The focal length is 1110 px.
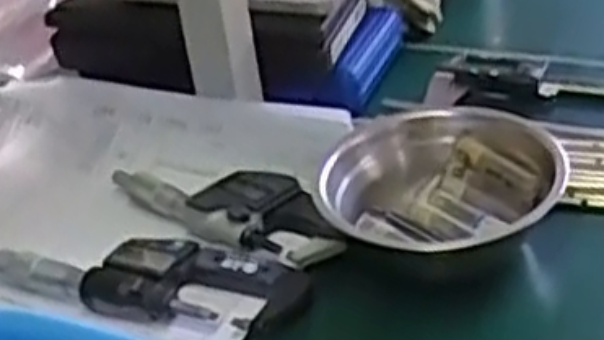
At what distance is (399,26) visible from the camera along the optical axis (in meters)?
0.754

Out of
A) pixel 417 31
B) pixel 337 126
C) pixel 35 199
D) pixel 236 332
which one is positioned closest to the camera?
pixel 236 332

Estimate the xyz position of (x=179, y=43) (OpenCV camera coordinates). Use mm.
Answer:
(-71, -74, 650)

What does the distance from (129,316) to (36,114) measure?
0.215m

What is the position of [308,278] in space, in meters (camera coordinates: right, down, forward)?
(0.003, 0.054, 0.555)

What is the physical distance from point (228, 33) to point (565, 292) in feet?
0.776

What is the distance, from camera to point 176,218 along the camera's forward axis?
62.0 centimetres

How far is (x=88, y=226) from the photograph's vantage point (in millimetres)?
642

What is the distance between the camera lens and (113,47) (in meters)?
0.690

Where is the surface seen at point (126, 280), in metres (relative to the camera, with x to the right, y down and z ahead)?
(-0.088, 0.055, 0.561)

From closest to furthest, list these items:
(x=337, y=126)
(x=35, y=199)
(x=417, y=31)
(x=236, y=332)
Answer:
1. (x=236, y=332)
2. (x=337, y=126)
3. (x=35, y=199)
4. (x=417, y=31)

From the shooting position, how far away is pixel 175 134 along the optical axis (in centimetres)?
67.6

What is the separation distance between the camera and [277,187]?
611 mm

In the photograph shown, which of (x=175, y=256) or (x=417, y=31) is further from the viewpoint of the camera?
(x=417, y=31)

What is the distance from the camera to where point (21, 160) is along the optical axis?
0.699m

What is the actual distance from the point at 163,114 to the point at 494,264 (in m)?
0.234

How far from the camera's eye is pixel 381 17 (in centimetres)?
72.8

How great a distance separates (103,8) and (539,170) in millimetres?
284

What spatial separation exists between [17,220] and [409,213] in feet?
0.777

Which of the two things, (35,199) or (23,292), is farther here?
(35,199)

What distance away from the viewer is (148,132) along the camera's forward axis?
68.3 cm

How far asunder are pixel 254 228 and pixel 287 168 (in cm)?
6.8

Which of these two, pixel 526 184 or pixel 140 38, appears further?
pixel 140 38
